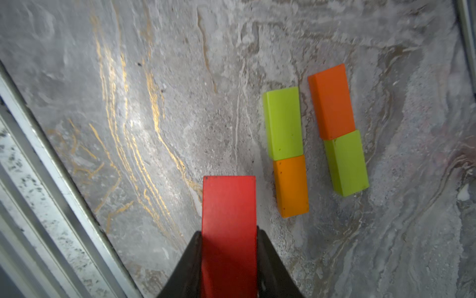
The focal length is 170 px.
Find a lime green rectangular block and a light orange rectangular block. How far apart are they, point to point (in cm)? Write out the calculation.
Lime green rectangular block: at (280, 100), depth ≈ 15.1 cm
Light orange rectangular block: at (290, 168), depth ≈ 16.2 cm
Offset in the image plane ≈ 6.0 cm
Depth offset = 16.2 - 15.1 = 1.1 cm
Straight-line distance = √(offset in the image plane² + depth offset²) = √(6.0² + 1.1²) = 6.1 cm
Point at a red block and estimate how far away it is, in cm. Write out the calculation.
Location: (228, 217)
Edge pixels: (202, 237), (256, 237)
Size in the image = 256 - 202 = 54 px
True size ≈ 2.5 cm
Depth = focal length · true size / size in the image = 170 · 2.5 / 54 = 7.9 cm
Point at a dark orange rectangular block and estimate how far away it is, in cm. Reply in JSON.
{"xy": [328, 83], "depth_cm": 15.4}
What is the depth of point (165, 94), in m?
0.150
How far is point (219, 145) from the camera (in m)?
0.164
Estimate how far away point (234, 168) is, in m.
0.170
